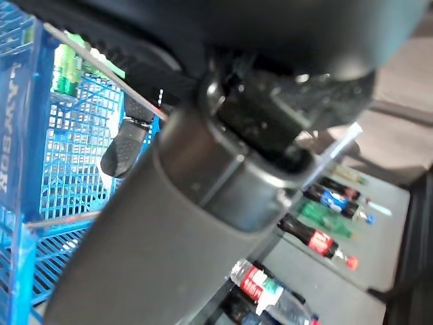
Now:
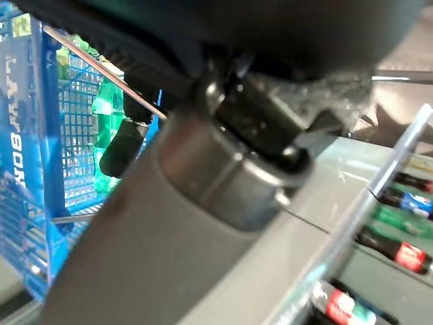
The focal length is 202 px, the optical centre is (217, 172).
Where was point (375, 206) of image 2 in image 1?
[300, 198]
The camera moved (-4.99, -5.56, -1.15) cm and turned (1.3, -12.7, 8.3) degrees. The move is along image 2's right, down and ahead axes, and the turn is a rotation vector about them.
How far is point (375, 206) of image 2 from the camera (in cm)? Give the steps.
In image 1: (300, 198)
Lens distortion: small
With the camera's turn undone = (300, 198) rotated by (-1.3, 12.7, -8.3) degrees = (363, 189)
Shift in y = 189 − 206 = -17 px
Pixels from centre = 189 − 172 = 17 px
Depth = (focal length × move down − pixels from centre × move ahead) / shift = (202 × (-5.56) − 17 × (-1.15)) / (-17) = (-1123.12 − (-19.55)) / (-17) = -1103.57 / (-17) = 64.9 cm
